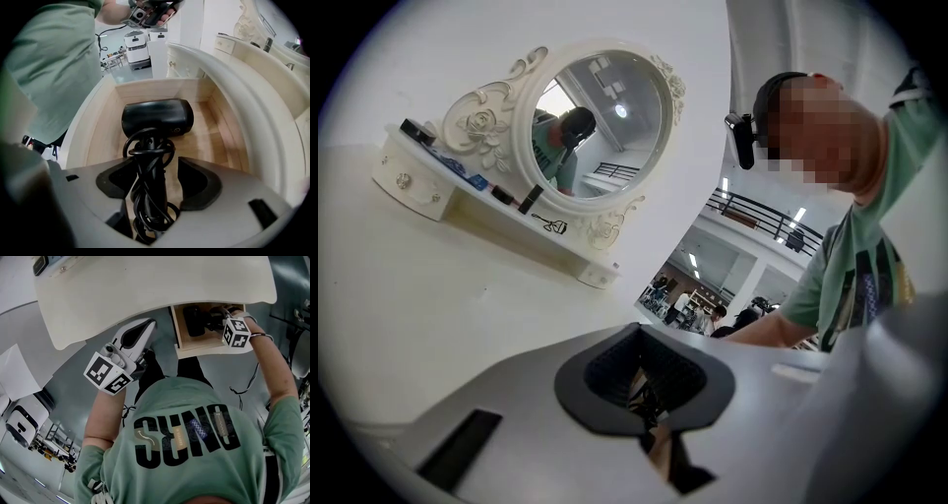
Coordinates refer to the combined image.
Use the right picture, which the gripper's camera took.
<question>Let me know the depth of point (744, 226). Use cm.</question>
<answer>271.7 centimetres.</answer>
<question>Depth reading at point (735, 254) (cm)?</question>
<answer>344.3 centimetres.</answer>
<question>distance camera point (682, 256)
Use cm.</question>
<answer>539.7 centimetres.</answer>
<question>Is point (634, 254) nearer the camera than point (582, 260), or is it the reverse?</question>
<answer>Point (582, 260).</answer>
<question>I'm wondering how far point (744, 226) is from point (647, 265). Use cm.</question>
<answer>287.1 centimetres.</answer>
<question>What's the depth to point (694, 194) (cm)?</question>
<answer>104.1 centimetres.</answer>
